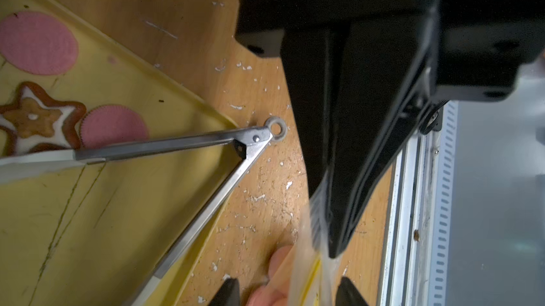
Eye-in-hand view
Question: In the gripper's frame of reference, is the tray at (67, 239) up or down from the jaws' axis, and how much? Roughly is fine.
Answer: 27 mm down.

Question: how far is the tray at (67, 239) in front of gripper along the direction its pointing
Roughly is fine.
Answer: 55 mm.

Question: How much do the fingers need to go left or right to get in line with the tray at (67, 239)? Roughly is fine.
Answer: 156 mm left.

